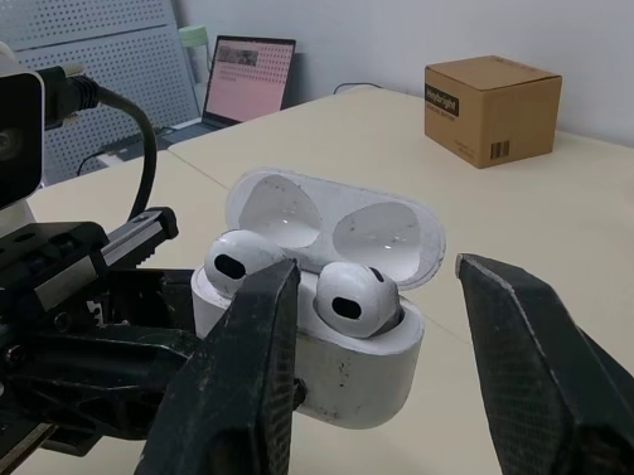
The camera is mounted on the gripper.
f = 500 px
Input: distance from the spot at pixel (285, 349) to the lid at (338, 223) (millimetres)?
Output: 41 millimetres.
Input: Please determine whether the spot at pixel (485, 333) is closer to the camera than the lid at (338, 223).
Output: Yep.
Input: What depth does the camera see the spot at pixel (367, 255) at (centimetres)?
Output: 11.0 centimetres.
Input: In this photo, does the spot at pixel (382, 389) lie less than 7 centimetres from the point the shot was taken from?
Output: Nope.
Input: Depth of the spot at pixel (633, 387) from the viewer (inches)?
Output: 2.4 inches.
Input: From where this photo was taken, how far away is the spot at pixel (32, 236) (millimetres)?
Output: 138 millimetres.
